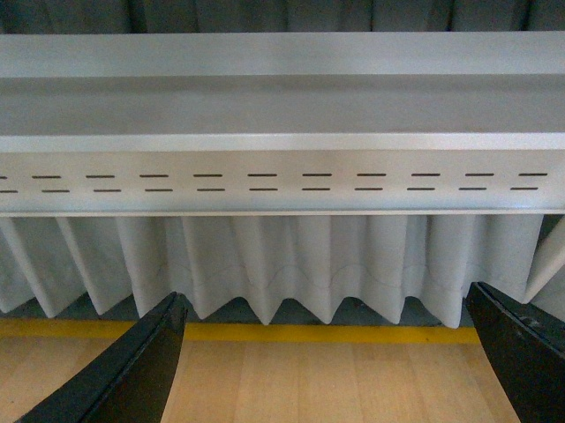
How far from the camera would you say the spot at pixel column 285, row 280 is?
78.3 cm
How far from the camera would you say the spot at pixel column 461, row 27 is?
54.9 cm
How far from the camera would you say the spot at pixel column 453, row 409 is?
66.3 cm
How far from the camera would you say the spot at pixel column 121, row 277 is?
81.3 cm
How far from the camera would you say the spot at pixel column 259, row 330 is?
82.3 cm
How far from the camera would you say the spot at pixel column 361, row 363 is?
74.7 cm
